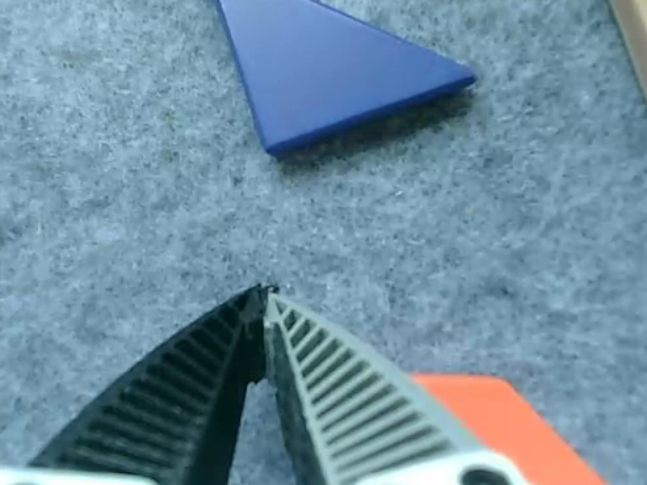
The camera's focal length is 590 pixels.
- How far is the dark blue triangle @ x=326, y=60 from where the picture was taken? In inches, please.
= 4.8
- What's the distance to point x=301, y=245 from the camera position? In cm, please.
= 13.2
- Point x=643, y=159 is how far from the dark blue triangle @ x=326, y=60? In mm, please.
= 69
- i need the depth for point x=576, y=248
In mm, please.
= 128
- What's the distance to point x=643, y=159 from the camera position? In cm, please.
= 12.7
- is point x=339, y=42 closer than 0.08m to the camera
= No
